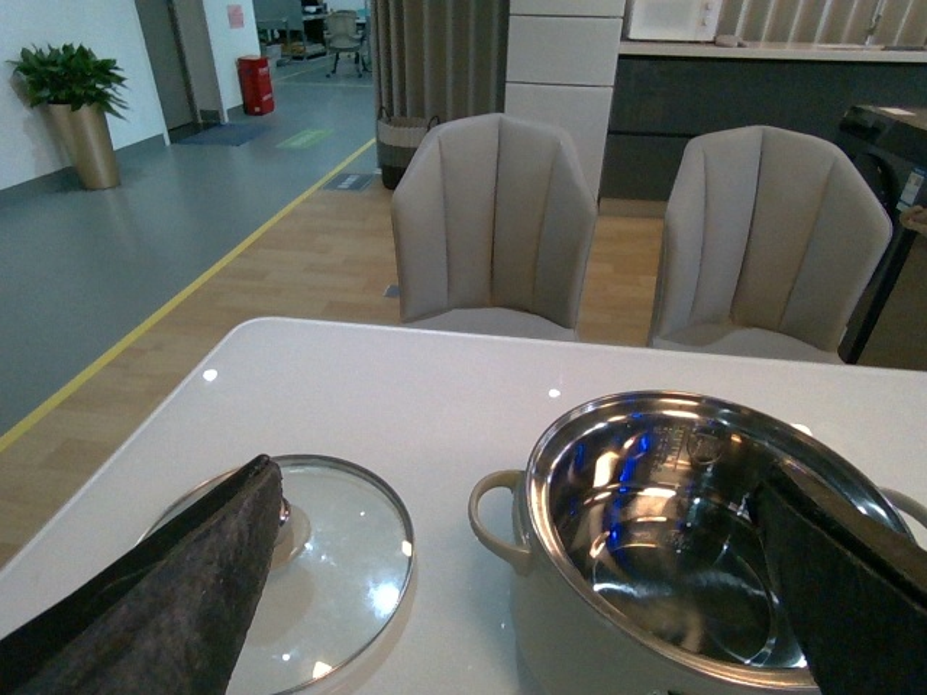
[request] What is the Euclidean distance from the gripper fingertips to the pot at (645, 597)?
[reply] 39.8 cm
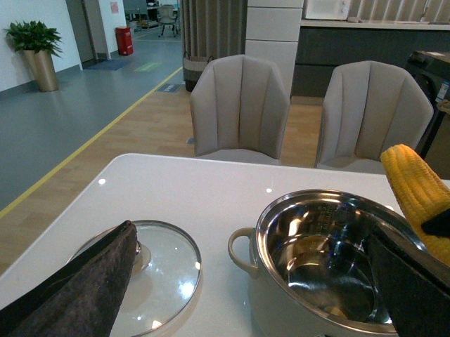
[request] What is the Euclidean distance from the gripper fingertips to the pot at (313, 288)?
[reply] 39.5 cm
